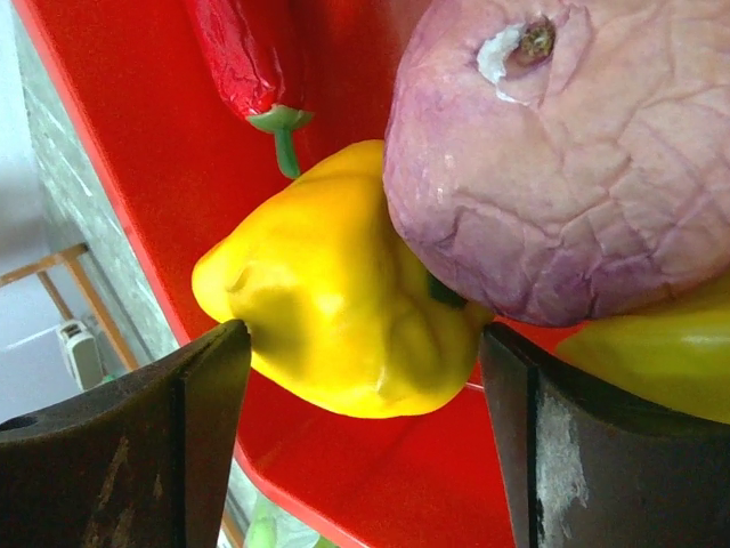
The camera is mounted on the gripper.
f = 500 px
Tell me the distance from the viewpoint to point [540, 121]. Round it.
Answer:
0.08 m
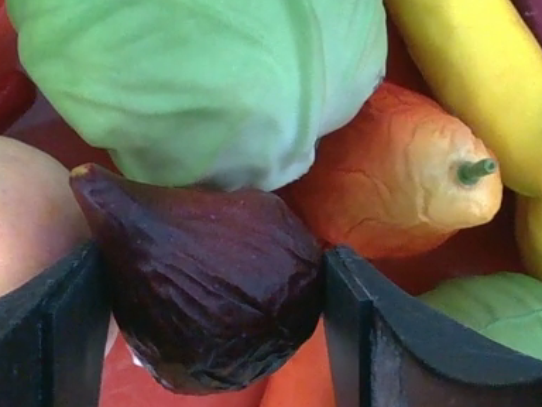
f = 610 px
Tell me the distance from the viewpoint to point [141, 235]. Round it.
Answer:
0.12 m
